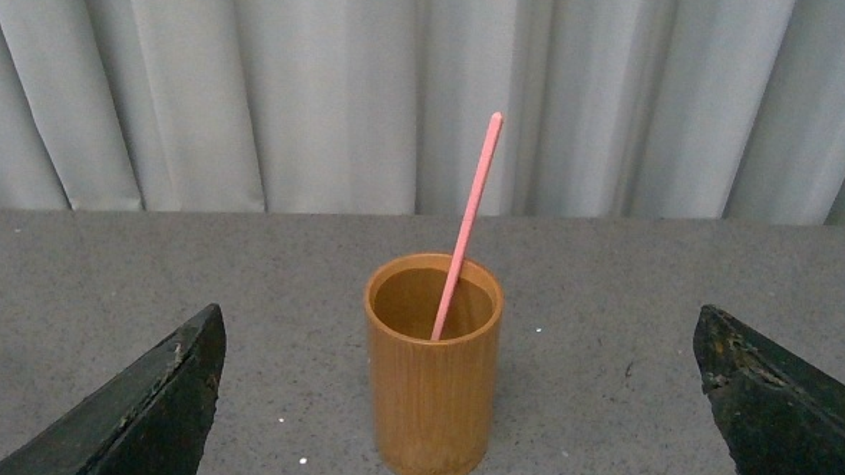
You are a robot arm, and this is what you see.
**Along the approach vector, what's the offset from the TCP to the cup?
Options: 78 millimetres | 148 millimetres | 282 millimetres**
148 millimetres

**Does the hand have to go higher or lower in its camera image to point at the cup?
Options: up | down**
down

